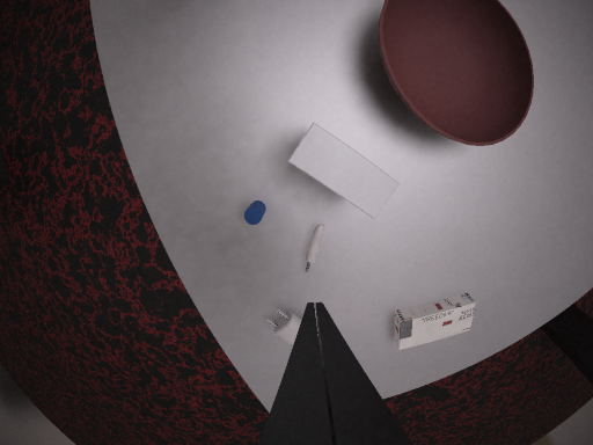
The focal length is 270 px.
Prompt: Which way is the spot at (408, 15), left or right of the gripper jaws?
Response: The answer is right.

Prompt: Which side would I find the bowl near (458, 66) on relative to my fingers, left or right?
Response: Right, as far as I can tell.

Prompt: How far is the plug near (286, 327) displaced sideways from the gripper fingers?
Response: Should be 2 cm left.

Prompt: Which way must you shift to be aligned with the box near (433, 321): left or right?
Response: Right for the box near (433, 321).

Prompt: up or down in the picture so the gripper points at the cap near (255, 212)
Response: I'd say up.

Prompt: aim check on the box near (343, 170), tolerance 4.9 cm
Response: No.

Prompt: the depth at the cap near (255, 212)?
Response: That's 25 cm.

Prompt: Tell the distance of the fingers tips to the spot at (549, 140).
Response: I'd put it at 37 cm.

